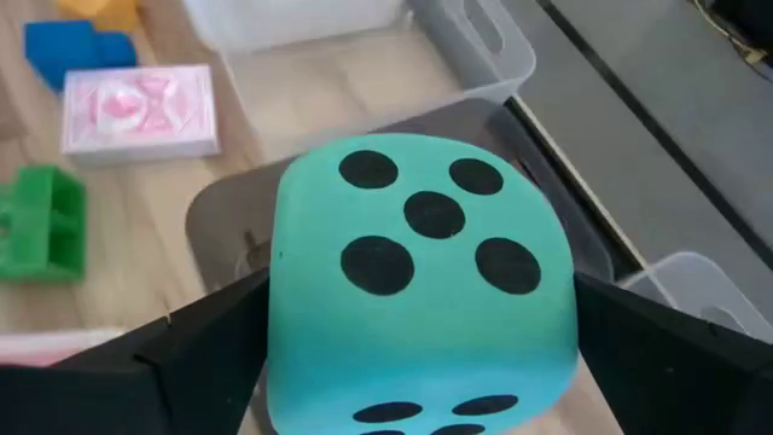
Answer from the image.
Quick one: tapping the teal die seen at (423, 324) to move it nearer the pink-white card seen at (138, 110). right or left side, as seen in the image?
Right.

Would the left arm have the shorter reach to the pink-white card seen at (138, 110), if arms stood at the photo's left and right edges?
Yes.

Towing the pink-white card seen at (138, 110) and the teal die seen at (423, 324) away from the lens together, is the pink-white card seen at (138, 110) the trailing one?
No.

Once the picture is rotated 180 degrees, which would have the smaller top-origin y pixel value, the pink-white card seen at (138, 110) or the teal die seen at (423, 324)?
The teal die.

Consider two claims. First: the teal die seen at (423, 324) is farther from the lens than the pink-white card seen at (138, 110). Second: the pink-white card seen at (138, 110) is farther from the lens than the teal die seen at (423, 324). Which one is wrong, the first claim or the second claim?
The first claim.

